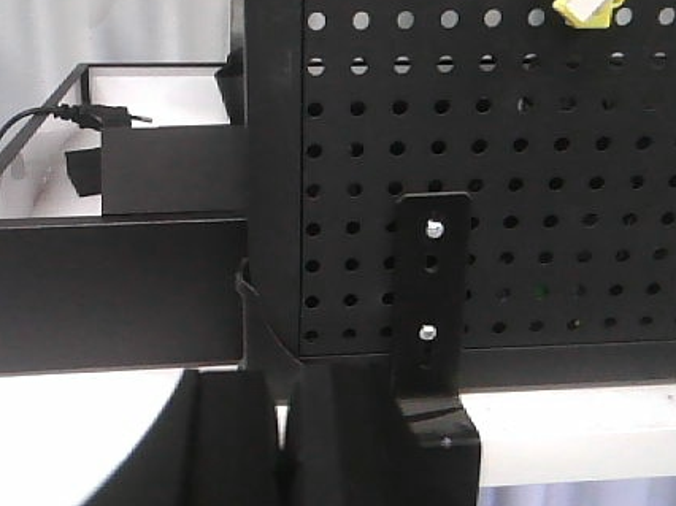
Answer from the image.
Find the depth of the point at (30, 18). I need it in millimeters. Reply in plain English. The point at (30, 18) has a depth from the camera of 958 millimetres.
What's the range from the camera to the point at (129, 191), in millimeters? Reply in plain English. The point at (129, 191) is at a depth of 337 millimetres.
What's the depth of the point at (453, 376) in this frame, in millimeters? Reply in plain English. The camera depth at the point at (453, 376) is 339 millimetres.
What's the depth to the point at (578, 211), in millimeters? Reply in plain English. The camera is separated from the point at (578, 211) by 319 millimetres.
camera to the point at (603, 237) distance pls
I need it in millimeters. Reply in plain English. The estimated depth of the point at (603, 237) from the camera is 325 millimetres.
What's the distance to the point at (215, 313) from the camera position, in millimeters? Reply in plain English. The point at (215, 313) is at a depth of 352 millimetres.
